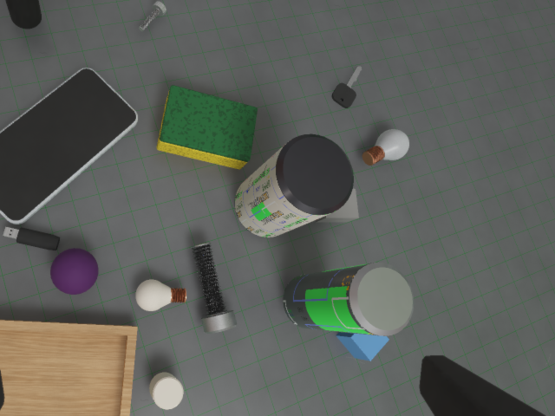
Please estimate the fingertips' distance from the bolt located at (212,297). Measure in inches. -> 12.1
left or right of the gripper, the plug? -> left
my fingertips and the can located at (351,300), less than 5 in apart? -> no
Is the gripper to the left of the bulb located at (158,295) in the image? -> no
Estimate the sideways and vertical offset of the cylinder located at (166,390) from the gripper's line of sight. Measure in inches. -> 1.4 to the left and 6.9 down
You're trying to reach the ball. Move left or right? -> left
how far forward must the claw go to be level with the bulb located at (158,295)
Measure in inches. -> 10.8
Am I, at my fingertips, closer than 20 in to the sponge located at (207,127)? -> yes
